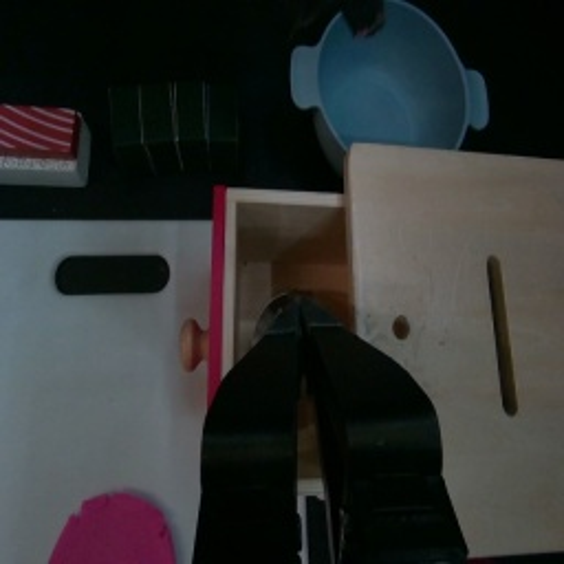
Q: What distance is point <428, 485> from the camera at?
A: I'd estimate 70 millimetres.
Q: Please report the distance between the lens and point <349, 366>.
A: About 90 millimetres from the camera.
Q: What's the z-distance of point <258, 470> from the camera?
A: Around 70 millimetres.
